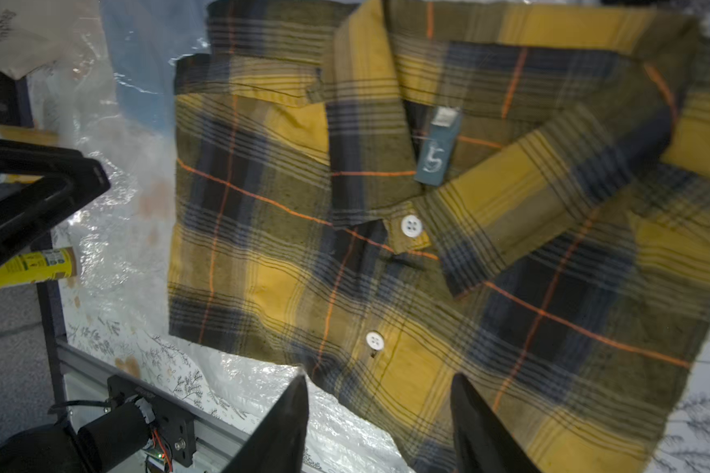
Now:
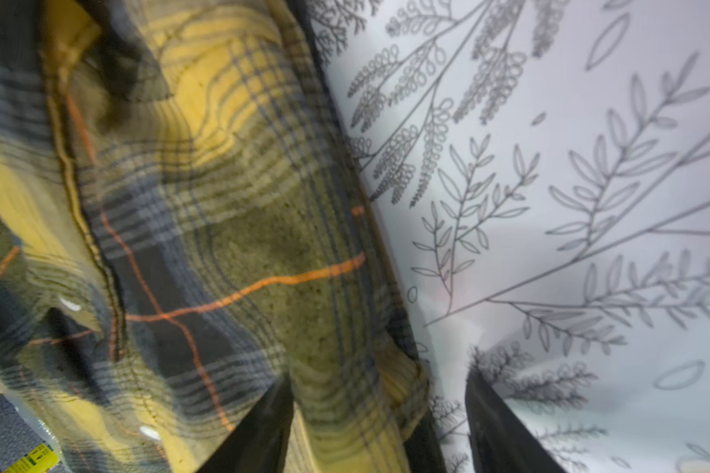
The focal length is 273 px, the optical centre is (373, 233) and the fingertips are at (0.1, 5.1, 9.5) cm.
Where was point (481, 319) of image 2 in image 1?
[703, 372]
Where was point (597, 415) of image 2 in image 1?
out of view
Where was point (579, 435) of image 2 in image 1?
out of view
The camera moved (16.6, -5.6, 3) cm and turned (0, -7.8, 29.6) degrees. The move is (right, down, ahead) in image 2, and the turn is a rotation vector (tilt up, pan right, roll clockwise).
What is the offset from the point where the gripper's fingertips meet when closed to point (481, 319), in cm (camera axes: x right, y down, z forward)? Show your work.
Same point in image 1: (703, 372)
Lens distortion: small
Corrected for the turn = (703, 372) rotated by (0, 7.8, -29.6) degrees = (848, 171)
Shift in x = 848 − 481 = 367 px
Pixels from centre = 848 − 373 = 475 px
Depth = (focal length × move right − pixels from centre × move ahead) ÷ shift = (273 × 16.6 − 475 × 3) ÷ 367 = (4531.8 − 1425) ÷ 367 = 3106.8 ÷ 367 = 8.5 cm
Right of the camera ≈ 3.4 cm
Down from the camera ≈ 2.5 cm
Offset = (right, down, depth) − fingertips = (3.4, 2.5, 8.5) − (0.1, 5.1, 9.5) = (3.3, -2.6, -1.0) cm
Would the fingertips close on that exact spot? no
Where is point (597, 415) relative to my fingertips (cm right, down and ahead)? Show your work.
Same point in image 1: out of view, so can't triangulate
Depth ≈ 8.0 cm
Right of the camera ≈ 6.6 cm
Down from the camera ≈ 5.0 cm
Offset = (right, down, depth) − fingertips = (6.6, 5.0, 8.0) − (0.1, 5.1, 9.5) = (6.5, -0.1, -1.5) cm
Would the fingertips close on that exact spot? no
